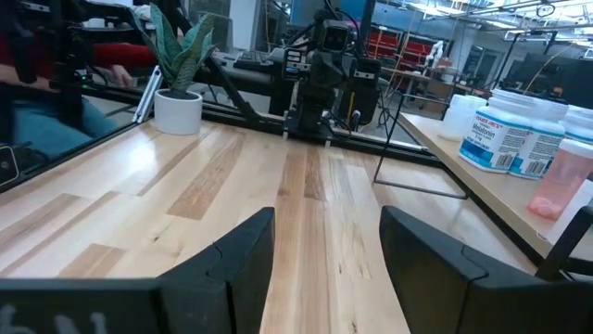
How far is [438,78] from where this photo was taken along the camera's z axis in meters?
3.242

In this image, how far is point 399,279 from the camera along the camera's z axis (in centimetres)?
8.9

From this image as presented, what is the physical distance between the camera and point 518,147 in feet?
1.080

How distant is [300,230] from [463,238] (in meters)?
0.267

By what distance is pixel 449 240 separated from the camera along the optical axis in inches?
3.04

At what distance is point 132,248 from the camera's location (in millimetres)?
315

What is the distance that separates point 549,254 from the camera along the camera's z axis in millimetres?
208

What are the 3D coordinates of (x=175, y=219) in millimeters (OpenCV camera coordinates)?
(-154, 61, 371)

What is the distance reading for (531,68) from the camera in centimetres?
289.5

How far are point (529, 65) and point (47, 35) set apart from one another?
3.659m

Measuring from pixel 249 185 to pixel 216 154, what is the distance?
119 mm

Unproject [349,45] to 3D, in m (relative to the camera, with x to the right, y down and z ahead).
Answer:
(0.095, -0.237, 0.579)

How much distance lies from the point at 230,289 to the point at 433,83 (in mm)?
3546

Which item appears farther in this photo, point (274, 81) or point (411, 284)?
point (274, 81)

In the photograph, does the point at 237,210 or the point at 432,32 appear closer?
the point at 237,210

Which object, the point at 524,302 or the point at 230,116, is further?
the point at 230,116

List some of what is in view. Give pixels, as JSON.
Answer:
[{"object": "person", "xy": [37, 102]}]

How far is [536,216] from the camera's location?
249 millimetres
